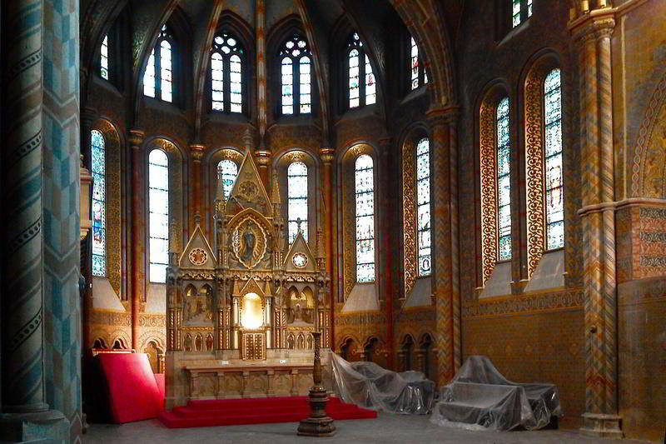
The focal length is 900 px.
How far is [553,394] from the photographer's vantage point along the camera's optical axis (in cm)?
2069

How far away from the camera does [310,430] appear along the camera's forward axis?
62.7 feet

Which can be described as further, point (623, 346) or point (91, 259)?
point (91, 259)

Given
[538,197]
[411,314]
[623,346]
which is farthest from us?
[411,314]

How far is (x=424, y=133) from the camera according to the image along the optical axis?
29078 millimetres

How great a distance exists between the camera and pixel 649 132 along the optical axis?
19000 mm

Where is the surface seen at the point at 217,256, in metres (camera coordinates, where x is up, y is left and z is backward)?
(-0.99, 3.27, -25.44)

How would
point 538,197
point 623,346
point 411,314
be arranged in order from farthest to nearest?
point 411,314 → point 538,197 → point 623,346

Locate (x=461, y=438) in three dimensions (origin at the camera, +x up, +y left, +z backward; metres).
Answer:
(-4.51, -2.68, -18.70)

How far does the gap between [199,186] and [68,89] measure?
21.8 m

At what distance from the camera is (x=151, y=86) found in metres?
31.1

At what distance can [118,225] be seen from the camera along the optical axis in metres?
29.0

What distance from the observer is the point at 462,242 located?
85.0 feet

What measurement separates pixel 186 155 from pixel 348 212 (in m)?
6.01

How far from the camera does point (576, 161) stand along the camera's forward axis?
68.8 ft

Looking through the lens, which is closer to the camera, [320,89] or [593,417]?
[593,417]

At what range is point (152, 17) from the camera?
29781mm

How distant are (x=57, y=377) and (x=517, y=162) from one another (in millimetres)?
16672

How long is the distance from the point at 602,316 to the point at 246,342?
33.9 ft

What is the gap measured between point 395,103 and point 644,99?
488 inches

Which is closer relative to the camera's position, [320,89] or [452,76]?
[452,76]

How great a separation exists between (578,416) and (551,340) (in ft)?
6.49

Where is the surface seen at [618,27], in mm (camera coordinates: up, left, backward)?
(4208, -6159, -19391)
